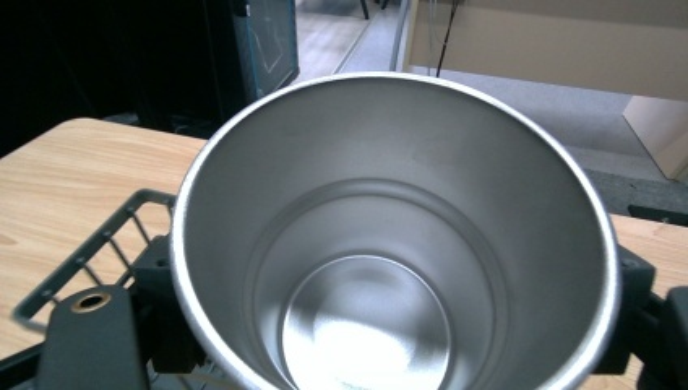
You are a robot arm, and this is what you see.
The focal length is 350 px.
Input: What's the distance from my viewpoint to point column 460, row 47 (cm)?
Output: 131.0 cm.
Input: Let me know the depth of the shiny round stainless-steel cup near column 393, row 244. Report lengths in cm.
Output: 10.4 cm.
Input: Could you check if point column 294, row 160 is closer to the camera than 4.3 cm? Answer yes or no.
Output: No.
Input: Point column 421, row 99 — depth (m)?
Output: 0.078 m.
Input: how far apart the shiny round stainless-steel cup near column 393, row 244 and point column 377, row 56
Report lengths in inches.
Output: 92.4 in.
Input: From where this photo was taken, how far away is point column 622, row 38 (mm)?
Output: 1158 mm.
